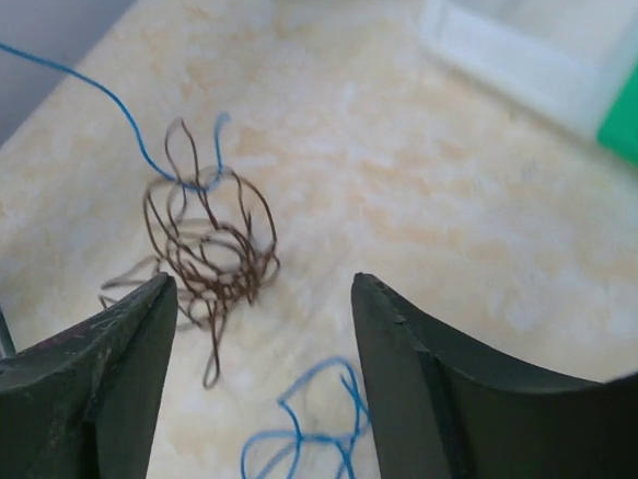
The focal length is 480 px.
Is the gripper going to be short of the white bin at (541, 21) even after moving 10 centimeters in the direction it points? (Y/N) Y.
Determine the left-right offset of the white bin from the fingertips. Measure in cm. Positive means right. 16.2
